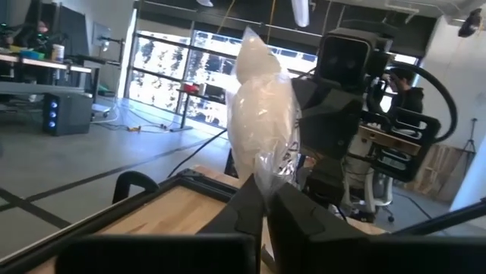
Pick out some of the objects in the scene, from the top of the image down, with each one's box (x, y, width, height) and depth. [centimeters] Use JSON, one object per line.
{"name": "white bottle", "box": [51, 44, 14, 18], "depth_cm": 303.2}
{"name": "black computer tower", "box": [43, 94, 50, 42], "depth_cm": 299.3}
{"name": "black tripod", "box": [462, 118, 16, 59], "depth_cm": 370.5}

